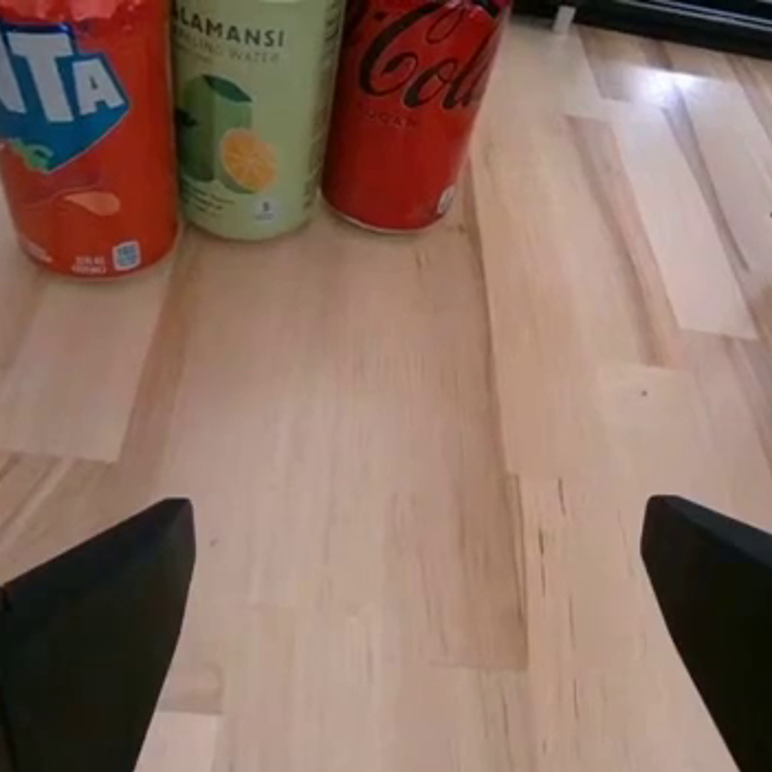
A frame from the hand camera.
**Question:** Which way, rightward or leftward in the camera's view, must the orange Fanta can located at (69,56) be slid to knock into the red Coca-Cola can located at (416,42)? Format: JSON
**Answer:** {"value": "rightward"}

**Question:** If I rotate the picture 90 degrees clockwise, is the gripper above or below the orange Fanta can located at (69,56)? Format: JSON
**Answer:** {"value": "below"}

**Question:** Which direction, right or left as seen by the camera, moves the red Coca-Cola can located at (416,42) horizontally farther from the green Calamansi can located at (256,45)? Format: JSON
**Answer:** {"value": "right"}

